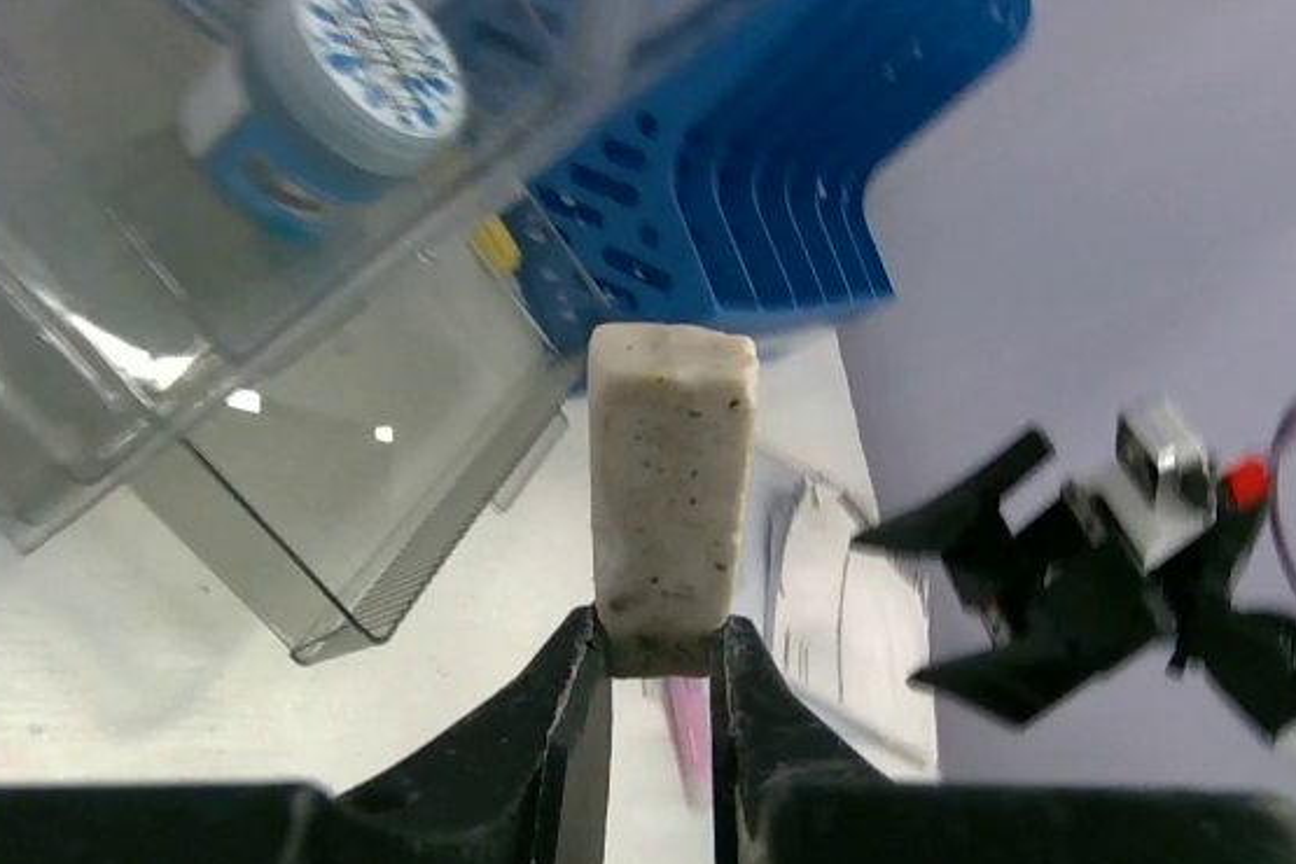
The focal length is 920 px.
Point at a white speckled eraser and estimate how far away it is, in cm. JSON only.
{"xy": [666, 493], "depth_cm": 12.0}
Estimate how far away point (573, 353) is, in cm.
57.6
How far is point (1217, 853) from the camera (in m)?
0.033
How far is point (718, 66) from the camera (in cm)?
49.0
